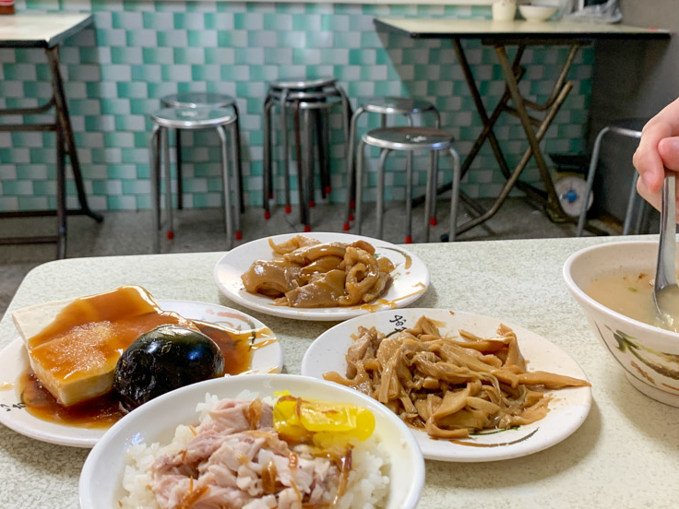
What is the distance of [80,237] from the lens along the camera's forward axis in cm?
366

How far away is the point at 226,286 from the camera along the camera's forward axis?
111 centimetres

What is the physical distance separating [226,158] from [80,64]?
1.16 m

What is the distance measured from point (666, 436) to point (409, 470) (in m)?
0.37

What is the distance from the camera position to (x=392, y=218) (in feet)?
13.2

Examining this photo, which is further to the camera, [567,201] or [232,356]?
[567,201]

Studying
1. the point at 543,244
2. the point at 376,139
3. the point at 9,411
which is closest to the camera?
the point at 9,411

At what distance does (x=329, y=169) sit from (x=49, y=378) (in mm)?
3350

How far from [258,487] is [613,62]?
3857 millimetres

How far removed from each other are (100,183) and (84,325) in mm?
3257

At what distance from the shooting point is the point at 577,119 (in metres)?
4.26

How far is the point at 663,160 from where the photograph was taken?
908 mm

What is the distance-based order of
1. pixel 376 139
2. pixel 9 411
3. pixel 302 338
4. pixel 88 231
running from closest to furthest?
pixel 9 411 < pixel 302 338 < pixel 376 139 < pixel 88 231

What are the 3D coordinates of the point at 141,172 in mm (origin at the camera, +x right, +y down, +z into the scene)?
(-1066, -440, 3998)

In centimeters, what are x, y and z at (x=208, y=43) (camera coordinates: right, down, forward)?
(-68, -108, 381)

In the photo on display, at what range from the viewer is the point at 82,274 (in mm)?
1208

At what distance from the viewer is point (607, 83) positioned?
157 inches

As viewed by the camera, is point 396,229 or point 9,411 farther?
point 396,229

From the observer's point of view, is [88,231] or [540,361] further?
[88,231]

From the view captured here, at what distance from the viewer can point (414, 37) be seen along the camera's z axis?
3020 millimetres

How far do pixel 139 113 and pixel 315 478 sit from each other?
360 centimetres

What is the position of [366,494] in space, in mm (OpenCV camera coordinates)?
(21, 184, 562)

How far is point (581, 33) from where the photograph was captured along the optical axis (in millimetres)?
3134
